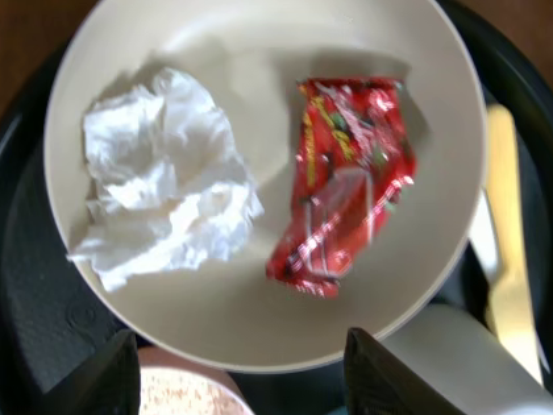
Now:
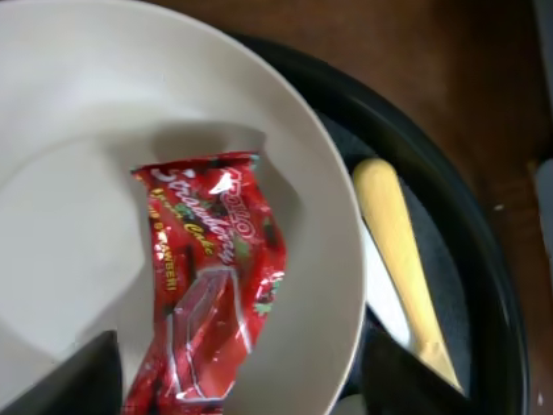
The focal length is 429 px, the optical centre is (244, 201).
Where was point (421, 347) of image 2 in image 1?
[506, 270]
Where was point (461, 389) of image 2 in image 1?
[530, 318]
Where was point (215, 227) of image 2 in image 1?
[360, 136]
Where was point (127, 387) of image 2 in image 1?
[256, 260]
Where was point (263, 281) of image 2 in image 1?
[395, 183]
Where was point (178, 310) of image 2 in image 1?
[315, 200]
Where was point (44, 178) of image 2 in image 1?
[221, 79]
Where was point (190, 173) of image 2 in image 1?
[347, 89]
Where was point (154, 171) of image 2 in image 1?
[317, 84]
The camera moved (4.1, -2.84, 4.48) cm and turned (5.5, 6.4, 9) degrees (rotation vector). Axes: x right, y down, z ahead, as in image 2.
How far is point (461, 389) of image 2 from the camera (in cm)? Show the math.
Same point in image 1: (530, 318)
Lens distortion: small
With the camera's turn undone = (530, 318) rotated by (-5.5, -6.4, -9) degrees = (488, 313)
Parallax in y = 313 - 389 = -76 px
Pixels from centre = 313 - 201 = 112 px
Depth = (focal length * move down - pixels from centre * move ahead) / parallax = (429 * (-2.84) - 112 * 4.48) / (-76) = (-1218.36 - 501.76) / (-76) = -1720.12 / (-76) = 22.6 cm
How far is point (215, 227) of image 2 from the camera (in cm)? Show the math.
Same point in image 1: (360, 136)
Lens distortion: small
With the camera's turn undone = (360, 136) rotated by (-5.5, -6.4, -9) degrees = (301, 165)
Parallax in x = 301 - 215 = 86 px
Pixels from centre = 301 - 244 = 57 px
Depth = (focal length * move right - pixels from centre * move ahead) / parallax = (429 * 4.1 - 57 * 4.48) / 86 = (1758.9 - 255.36) / 86 = 1503.54 / 86 = 17.5 cm
